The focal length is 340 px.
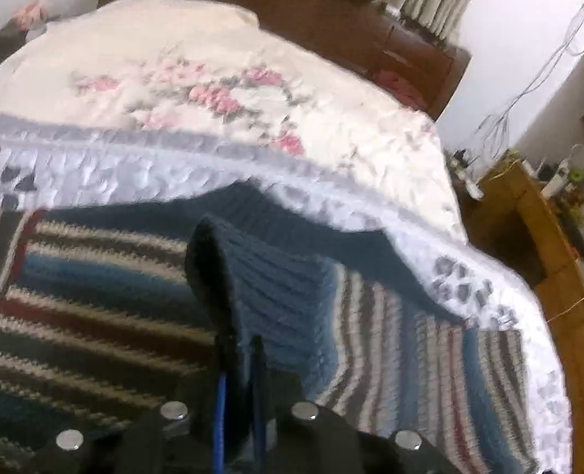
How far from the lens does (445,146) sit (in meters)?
1.948

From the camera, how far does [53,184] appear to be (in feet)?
0.837

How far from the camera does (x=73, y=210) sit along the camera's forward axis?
222 mm

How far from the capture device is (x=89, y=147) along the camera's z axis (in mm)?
283

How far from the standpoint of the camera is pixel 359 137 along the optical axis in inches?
43.39

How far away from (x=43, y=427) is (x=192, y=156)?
263 millimetres

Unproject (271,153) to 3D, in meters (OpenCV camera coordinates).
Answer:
(-0.020, -0.089, 0.347)

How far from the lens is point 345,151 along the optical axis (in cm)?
99.6

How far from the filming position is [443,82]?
152.3 cm

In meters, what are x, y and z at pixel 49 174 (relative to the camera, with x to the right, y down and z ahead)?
(-0.231, -0.067, 0.258)

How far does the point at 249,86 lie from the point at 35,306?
0.926m

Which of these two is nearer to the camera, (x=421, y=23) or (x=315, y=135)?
(x=315, y=135)

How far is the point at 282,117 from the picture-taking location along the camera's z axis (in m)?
0.900

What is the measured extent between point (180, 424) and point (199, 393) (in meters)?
0.014

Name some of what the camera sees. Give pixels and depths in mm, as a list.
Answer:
- striped knit sweater (84, 338): 163 mm
- cream floral duvet (214, 88): 876 mm
- quilted white bedspread (62, 170): 263 mm

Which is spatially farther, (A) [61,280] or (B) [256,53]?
(B) [256,53]

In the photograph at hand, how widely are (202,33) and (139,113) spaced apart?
1.884 feet

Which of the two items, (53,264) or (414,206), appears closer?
(53,264)
